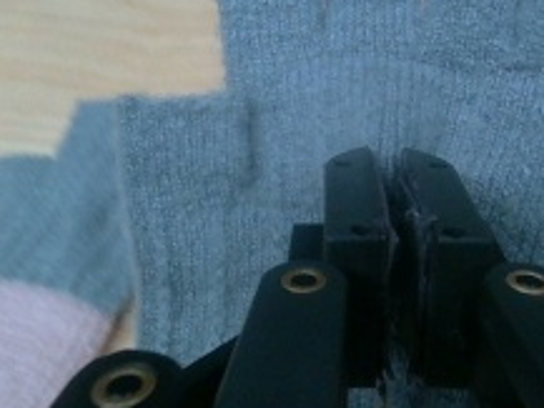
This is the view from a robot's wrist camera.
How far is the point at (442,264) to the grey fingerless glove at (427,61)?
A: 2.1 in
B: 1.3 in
A

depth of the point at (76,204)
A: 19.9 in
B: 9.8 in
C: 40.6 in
B

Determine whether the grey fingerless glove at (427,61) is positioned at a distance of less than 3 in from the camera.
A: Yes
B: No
B

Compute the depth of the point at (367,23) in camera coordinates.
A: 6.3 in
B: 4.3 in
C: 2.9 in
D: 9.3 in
B

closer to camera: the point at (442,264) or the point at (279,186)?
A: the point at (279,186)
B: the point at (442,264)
B

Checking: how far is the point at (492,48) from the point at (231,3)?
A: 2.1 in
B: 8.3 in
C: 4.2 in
A

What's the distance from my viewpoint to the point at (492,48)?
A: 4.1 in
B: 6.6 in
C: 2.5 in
A

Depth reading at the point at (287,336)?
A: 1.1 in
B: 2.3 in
B

